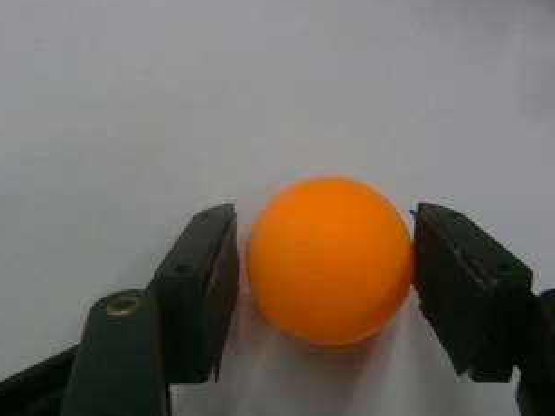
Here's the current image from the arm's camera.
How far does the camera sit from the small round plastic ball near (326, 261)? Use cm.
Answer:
The depth is 7.5 cm.
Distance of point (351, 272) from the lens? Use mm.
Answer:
74 mm from the camera.
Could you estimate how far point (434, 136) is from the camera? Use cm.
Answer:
Depth: 15.8 cm.
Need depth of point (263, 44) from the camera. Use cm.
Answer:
I'd say 17.6 cm.
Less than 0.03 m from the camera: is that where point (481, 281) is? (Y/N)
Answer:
N
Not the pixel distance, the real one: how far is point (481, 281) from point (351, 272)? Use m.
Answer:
Roughly 0.022 m.
